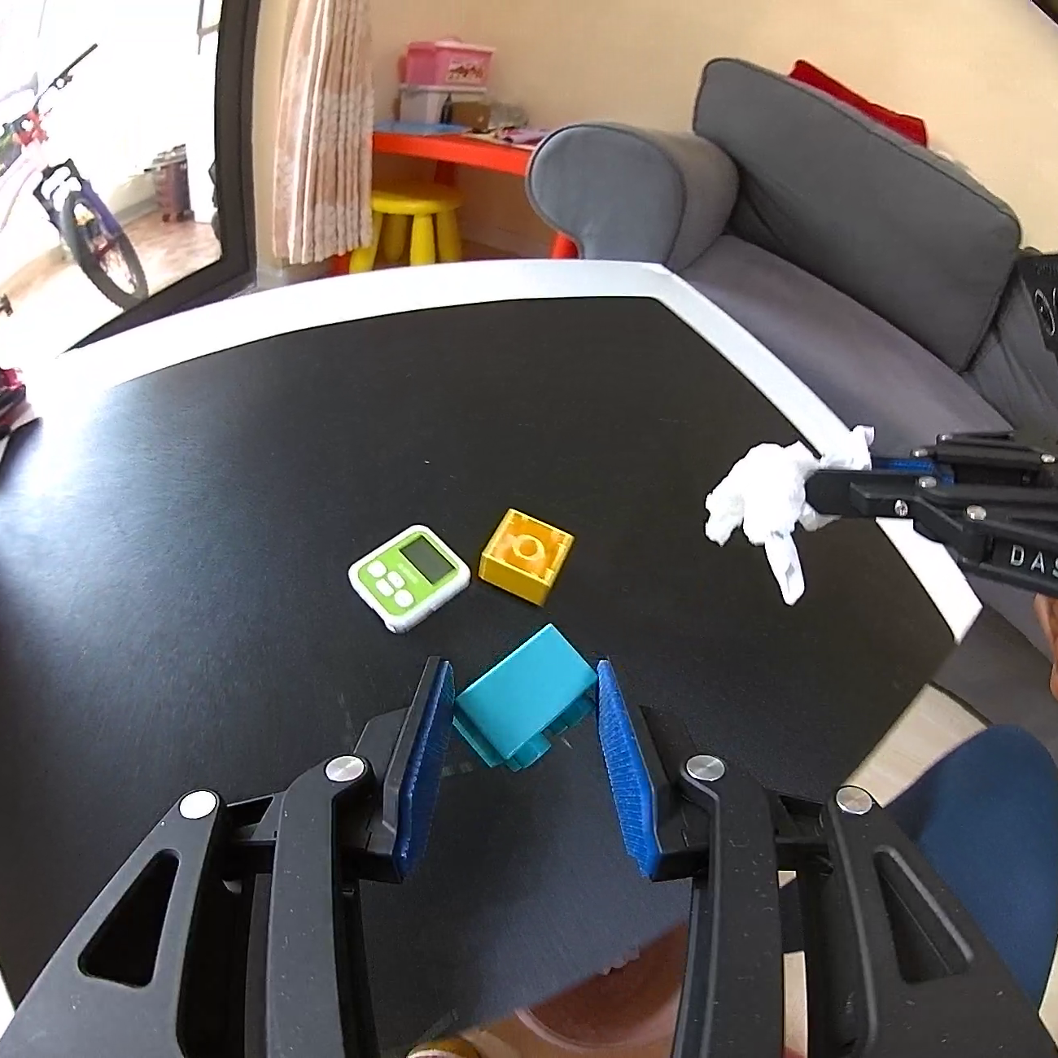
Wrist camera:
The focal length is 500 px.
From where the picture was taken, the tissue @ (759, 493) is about 172 millimetres away.
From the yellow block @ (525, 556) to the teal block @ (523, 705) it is 117 millimetres.
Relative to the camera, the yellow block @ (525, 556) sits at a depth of 225 millimetres.
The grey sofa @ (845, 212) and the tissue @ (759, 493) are 1013 millimetres apart.
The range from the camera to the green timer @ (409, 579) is 224 millimetres.
